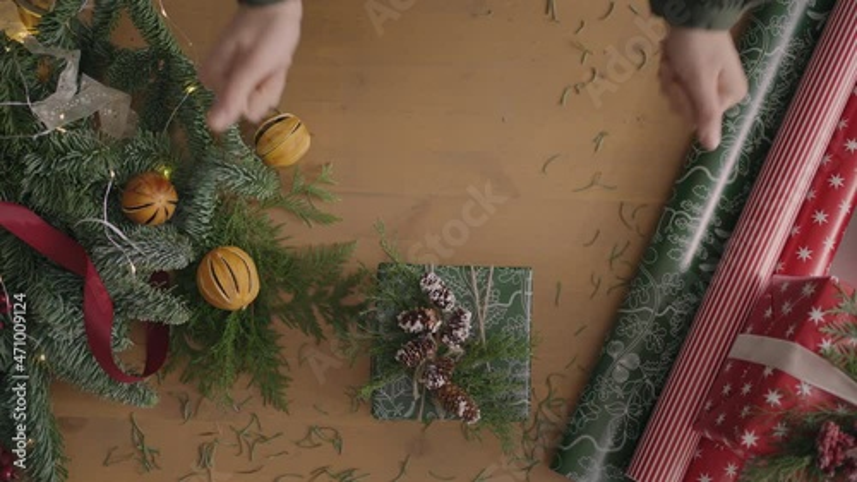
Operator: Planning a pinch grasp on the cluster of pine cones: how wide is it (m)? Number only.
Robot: 0.07
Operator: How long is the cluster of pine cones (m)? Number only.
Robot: 0.14
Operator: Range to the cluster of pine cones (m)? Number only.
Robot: 1.22
